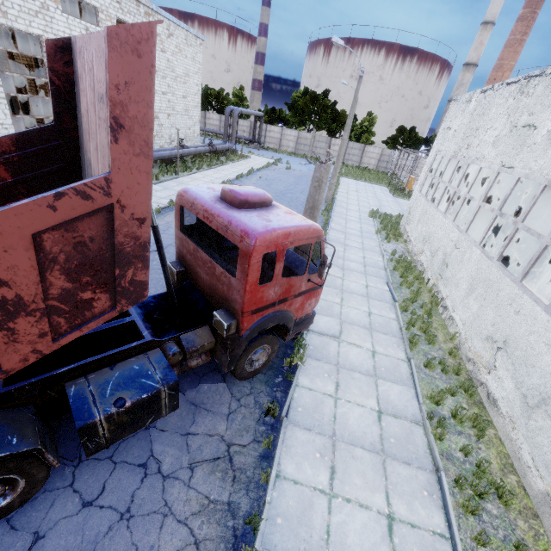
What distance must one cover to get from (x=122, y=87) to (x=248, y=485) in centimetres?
566

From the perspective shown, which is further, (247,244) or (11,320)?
(247,244)

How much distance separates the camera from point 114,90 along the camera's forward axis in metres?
2.23

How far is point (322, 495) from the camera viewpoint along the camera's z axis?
15.4 ft

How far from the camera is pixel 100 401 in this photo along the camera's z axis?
3904mm

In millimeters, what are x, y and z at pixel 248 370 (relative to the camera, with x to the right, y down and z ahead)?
(-607, 2129, 6164)

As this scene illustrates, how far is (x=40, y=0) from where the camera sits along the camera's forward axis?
15234mm

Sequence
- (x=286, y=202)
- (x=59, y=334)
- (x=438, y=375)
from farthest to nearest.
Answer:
(x=286, y=202) > (x=438, y=375) > (x=59, y=334)

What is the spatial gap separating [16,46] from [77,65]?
36.1 m

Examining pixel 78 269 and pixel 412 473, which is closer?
pixel 78 269

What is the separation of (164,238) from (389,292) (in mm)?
9805

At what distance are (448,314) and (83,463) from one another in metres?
11.0

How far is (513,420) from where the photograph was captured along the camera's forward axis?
239 inches

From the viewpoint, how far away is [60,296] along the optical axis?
274 centimetres

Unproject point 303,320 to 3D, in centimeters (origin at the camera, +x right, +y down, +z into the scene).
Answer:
(67, 108, 657)

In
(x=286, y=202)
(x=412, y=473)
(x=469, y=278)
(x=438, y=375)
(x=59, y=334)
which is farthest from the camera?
(x=286, y=202)

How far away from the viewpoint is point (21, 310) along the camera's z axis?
2.54m

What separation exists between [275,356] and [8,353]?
5.43 meters

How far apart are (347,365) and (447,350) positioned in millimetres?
3699

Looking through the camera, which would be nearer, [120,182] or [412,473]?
[120,182]

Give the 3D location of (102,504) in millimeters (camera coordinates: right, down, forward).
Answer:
(-2590, 3413, 4113)

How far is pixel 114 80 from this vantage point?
7.21ft

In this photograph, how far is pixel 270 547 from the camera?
4.03 m
